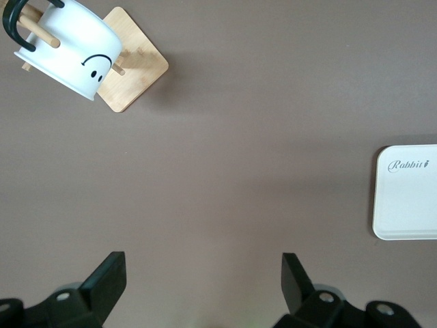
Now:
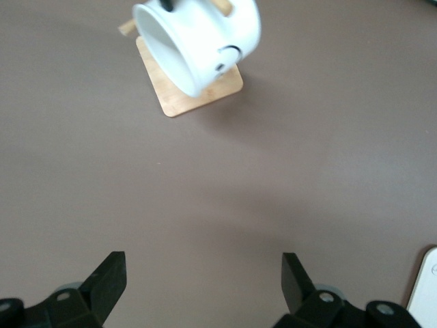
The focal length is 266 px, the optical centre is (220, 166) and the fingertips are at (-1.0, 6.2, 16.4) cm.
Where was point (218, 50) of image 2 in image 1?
[82, 63]
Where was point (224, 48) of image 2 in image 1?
[85, 60]
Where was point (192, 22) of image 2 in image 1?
[51, 54]
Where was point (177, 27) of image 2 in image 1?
[43, 62]
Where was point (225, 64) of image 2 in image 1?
[96, 70]
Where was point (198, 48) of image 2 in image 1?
[64, 69]
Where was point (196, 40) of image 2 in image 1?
[60, 65]
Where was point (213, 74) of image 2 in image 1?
[91, 81]
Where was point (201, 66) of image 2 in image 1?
[75, 80]
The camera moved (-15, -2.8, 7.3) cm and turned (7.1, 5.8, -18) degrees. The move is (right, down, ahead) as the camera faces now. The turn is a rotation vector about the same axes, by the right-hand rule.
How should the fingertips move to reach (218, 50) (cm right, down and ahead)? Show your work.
In image 1: (82, 63)
Lens distortion: small
Without the rotation = (82, 63) rotated by (-7.1, -5.8, 18) degrees = (89, 53)
Parallax in x = 89 - 218 = -129 px
Pixels from centre = 89 - 220 = -131 px
Depth = (focal length * move right - pixels from centre * move ahead) / parallax = (266 * (-15) - (-131) * 7.3) / (-129) = (-3990 - (-956.3)) / (-129) = -3033.7 / (-129) = 23.5 cm
Right of the camera: about -0.2 cm
Down from the camera: about -10.4 cm
From the fingertips = (right, down, depth) - fingertips = (-0.2, -10.4, 23.5) - (-1.0, 6.2, 16.4) = (0.8, -16.6, 7.1) cm
Between the fingers? no
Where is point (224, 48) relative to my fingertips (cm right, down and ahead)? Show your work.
In image 1: (85, 60)
Lens distortion: small
Without the rotation = (85, 60) rotated by (-7.1, -5.8, 18) degrees = (93, 52)
Parallax in x = 93 - 224 = -131 px
Pixels from centre = 93 - 220 = -127 px
Depth = (focal length * move right - pixels from centre * move ahead) / parallax = (266 * (-15) - (-127) * 7.3) / (-131) = (-3990 - (-927.1)) / (-131) = -3062.9 / (-131) = 23.4 cm
Right of the camera = (x - centre x) * depth / focal length = (224 - 220) * 23.4 / 266 = 0.4 cm
Down from the camera = (y - centre y) * depth / focal length = (48 - 166) * 23.4 / 266 = -10.4 cm
From the fingertips = (right, down, depth) - fingertips = (0.4, -10.4, 23.4) - (-1.0, 6.2, 16.4) = (1.4, -16.6, 7.0) cm
Between the fingers? no
